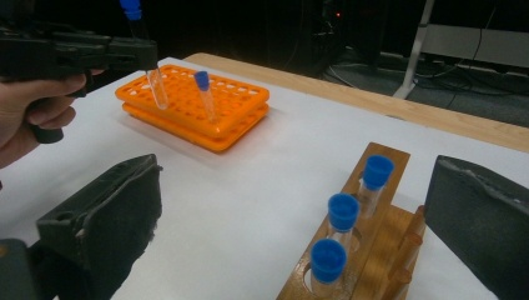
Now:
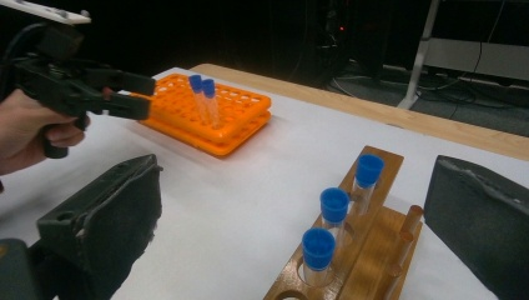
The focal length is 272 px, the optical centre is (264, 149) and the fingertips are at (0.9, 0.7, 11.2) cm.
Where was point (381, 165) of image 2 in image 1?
[390, 167]
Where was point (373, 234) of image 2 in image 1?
[379, 235]
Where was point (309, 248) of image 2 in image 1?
[317, 261]
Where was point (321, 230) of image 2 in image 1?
[331, 242]
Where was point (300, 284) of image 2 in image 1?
[307, 295]
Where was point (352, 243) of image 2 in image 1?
[360, 248]
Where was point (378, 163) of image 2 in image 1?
[387, 164]
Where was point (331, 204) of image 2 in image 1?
[339, 211]
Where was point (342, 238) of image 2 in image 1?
[350, 243]
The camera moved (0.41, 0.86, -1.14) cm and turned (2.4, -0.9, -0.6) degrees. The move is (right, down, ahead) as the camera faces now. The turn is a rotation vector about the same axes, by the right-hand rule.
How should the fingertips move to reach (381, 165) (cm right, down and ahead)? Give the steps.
Same point in image 1: (390, 167)
Lens distortion: small
With the camera's turn undone = (390, 167) rotated by (-2.4, 0.9, 0.6) degrees = (395, 180)
Disparity in y = 180 - 165 = 15 px
Pixels from centre = 180 - 149 = 31 px
Depth = (focal length * move down - pixels from centre * move ahead) / disparity = (272 * 0.86 - 31 * (-1.14)) / 15 = (233.92 - (-35.34)) / 15 = 269.26 / 15 = 18.0 cm
Right of the camera = (x - centre x) * depth / focal length = (381 - 264) * 18.0 / 272 = 7.7 cm
Down from the camera = (y - centre y) * depth / focal length = (165 - 149) * 18.0 / 272 = 1.1 cm
Offset = (right, down, depth) - fingertips = (7.7, 1.1, 18.0) - (0.9, 0.7, 11.2) = (6.8, 0.4, 6.8) cm
Is that point where the fingertips would close? no
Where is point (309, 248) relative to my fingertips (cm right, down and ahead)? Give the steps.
Same point in image 1: (317, 261)
Lens distortion: small
With the camera's turn undone = (317, 261) rotated by (-2.4, 0.9, 0.6) degrees = (321, 276)
Disparity in y = 276 - 248 = 28 px
Pixels from centre = 276 - 149 = 127 px
Depth = (focal length * move down - pixels from centre * move ahead) / disparity = (272 * 0.86 - 127 * (-1.14)) / 28 = (233.92 - (-144.78)) / 28 = 378.7 / 28 = 13.5 cm
Right of the camera = (x - centre x) * depth / focal length = (309 - 264) * 13.5 / 272 = 2.2 cm
Down from the camera = (y - centre y) * depth / focal length = (248 - 149) * 13.5 / 272 = 4.9 cm
Offset = (right, down, depth) - fingertips = (2.2, 4.9, 13.5) - (0.9, 0.7, 11.2) = (1.3, 4.2, 2.3) cm
Is that point where the fingertips would close? no
